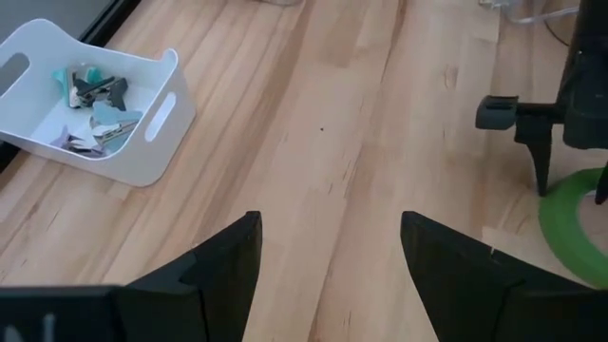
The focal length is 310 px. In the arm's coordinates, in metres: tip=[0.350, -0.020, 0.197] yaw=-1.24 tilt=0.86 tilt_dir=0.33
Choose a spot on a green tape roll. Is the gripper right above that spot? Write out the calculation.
Green tape roll: pixel (577, 252)
Spot straight below the gripper: (319, 302)
Offset right in the image ≈ 0.235 m
Offset up in the image ≈ 0.038 m
Image right, in the arm's axes = (cos(yaw), sin(yaw)) = (cos(-1.24), sin(-1.24)) = (0.325, -0.946)
Image up, in the arm's axes = (-sin(yaw), cos(yaw)) = (0.946, 0.325)
Move = offset right × image right + offset up × image up = 0.235 × (0.325, -0.946) + 0.038 × (0.946, 0.325) = (0.112, -0.210) m
Target = tip + move = (0.350, -0.020) + (0.112, -0.210) = (0.462, -0.230) m
Distance to move = √(0.112² + (-0.210)²) = 0.238 m
Lined up (within 0.02 m)? 0.238 ≥ 0.02, so no
